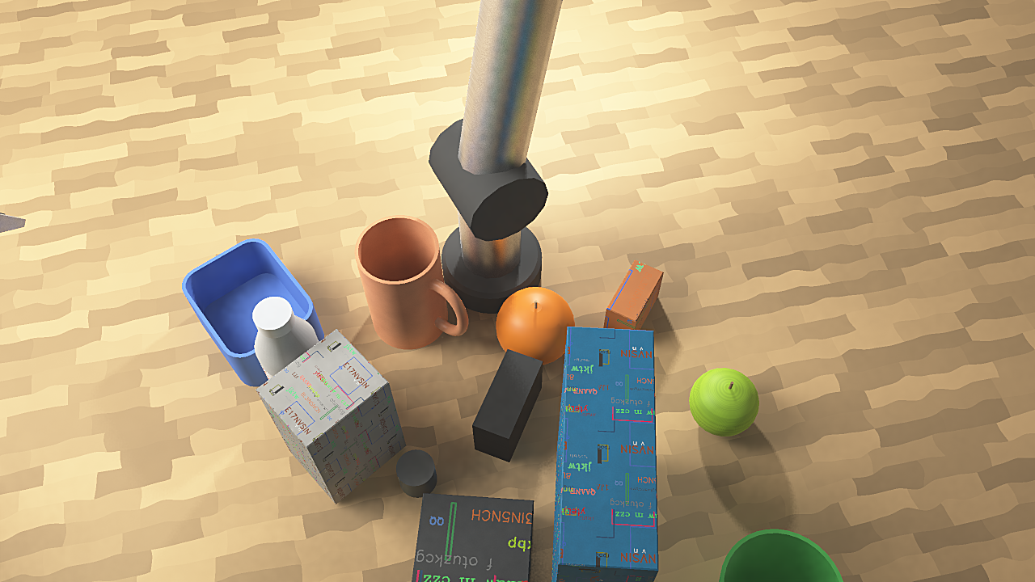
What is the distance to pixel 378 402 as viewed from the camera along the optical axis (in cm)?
71.6

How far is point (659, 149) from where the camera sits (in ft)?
3.269

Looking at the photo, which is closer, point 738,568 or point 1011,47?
point 738,568

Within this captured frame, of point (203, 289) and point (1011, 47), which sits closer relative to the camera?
point (203, 289)

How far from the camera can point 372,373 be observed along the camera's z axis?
71.1 centimetres

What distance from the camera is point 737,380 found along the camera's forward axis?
2.583ft

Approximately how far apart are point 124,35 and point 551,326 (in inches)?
26.17

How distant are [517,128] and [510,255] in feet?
0.554

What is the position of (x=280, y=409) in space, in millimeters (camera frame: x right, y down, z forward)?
(-179, 90, 695)

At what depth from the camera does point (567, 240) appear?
3.058ft

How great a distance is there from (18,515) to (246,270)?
28.8 cm

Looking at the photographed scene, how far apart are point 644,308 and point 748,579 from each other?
252 millimetres

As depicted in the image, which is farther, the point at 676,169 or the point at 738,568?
the point at 676,169

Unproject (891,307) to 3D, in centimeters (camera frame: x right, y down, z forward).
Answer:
(36.2, 1.6, 88.8)

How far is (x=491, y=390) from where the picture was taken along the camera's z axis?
785 millimetres

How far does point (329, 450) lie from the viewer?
709mm

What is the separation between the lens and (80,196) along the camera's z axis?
0.965 m
